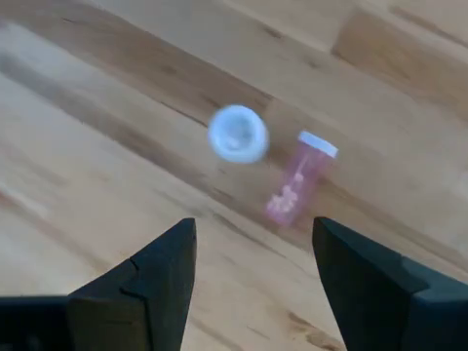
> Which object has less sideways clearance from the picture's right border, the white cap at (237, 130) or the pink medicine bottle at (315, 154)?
The pink medicine bottle
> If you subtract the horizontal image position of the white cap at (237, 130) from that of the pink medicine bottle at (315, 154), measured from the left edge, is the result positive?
Yes
